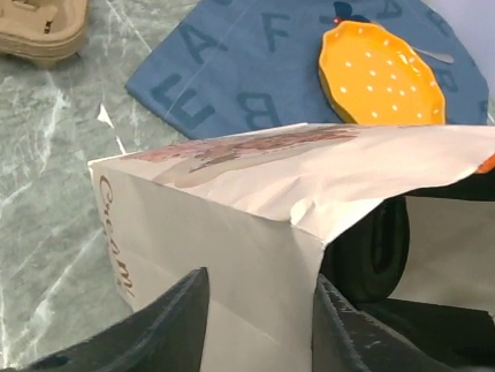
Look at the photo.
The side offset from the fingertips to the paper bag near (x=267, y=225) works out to 0.003 m right.
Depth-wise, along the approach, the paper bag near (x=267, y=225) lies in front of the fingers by 0.013 m.
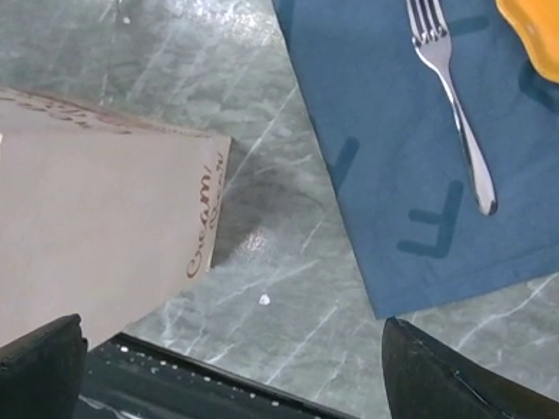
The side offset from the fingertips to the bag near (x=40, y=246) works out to 0.078 m left.
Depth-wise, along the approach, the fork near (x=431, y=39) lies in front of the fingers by 0.279 m.
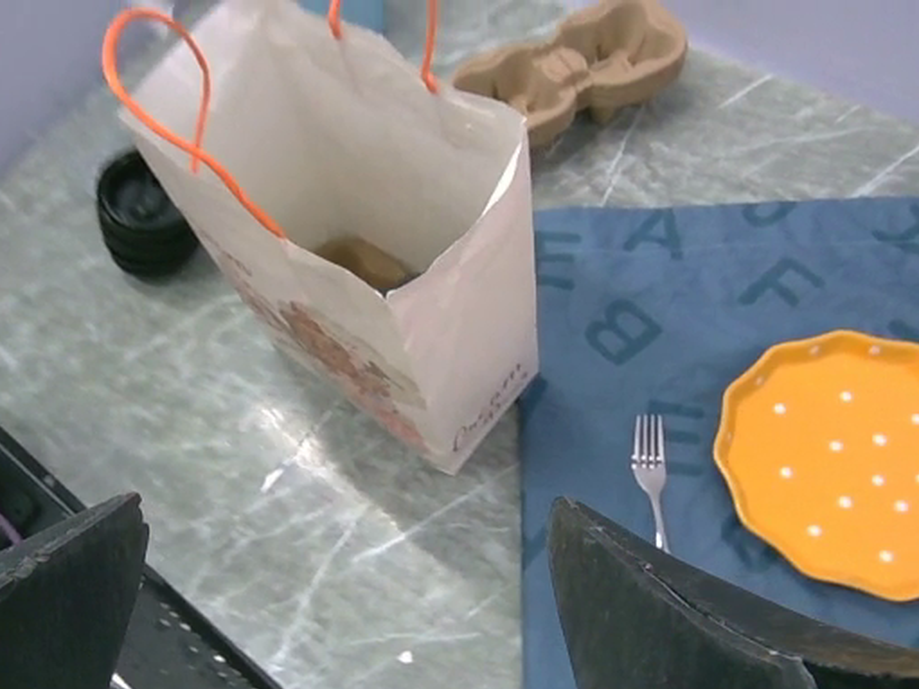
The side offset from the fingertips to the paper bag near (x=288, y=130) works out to 0.054 m left.
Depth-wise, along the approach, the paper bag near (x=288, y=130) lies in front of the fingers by 0.397 m.
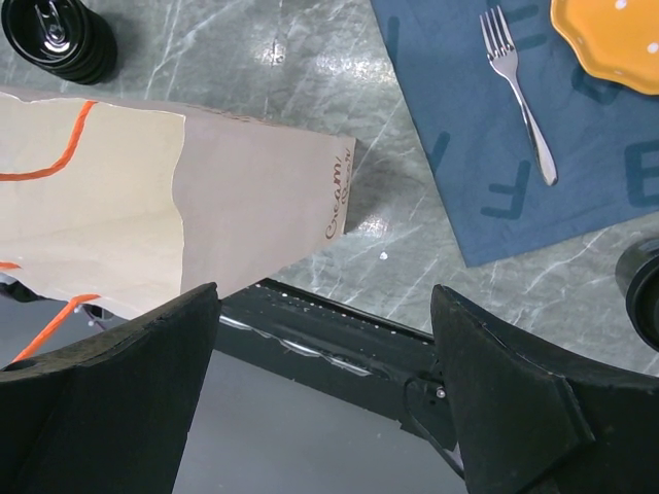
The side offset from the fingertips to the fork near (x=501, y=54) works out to 0.153 m right.
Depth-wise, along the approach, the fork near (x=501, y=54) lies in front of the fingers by 0.287 m.
